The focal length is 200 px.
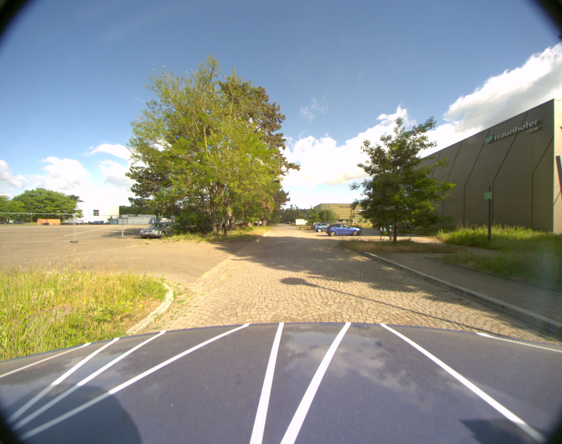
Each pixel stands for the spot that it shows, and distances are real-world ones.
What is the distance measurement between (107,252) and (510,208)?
1142 inches

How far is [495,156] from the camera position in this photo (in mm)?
17496

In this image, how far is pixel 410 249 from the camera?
10367 mm

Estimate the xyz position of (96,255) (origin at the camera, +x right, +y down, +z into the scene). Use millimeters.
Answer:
(-8955, 1518, 9526)

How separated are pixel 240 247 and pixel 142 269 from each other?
6.25 meters

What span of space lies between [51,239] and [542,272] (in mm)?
28953

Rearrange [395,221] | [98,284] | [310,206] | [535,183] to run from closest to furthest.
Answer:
[98,284]
[395,221]
[535,183]
[310,206]

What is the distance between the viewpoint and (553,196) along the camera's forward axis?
1385 cm

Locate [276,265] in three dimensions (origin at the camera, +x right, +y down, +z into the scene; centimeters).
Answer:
(-20, 156, 741)

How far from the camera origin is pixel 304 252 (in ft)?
34.7

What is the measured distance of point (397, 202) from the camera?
953 cm

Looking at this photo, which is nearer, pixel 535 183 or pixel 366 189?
pixel 366 189

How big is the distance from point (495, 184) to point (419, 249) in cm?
1523

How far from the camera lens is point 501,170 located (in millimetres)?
17108

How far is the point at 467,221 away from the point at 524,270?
64.6ft

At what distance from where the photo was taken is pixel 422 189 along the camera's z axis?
10999 millimetres

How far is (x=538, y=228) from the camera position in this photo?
573 inches

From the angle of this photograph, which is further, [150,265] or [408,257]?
[408,257]

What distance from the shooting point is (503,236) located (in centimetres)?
1327

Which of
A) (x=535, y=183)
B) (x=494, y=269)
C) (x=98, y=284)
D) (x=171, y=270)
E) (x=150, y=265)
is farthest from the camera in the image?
(x=535, y=183)

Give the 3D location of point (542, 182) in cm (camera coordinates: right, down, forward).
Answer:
(1895, -301, 1437)

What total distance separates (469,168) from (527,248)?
14342 millimetres

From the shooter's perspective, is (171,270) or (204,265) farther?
(204,265)
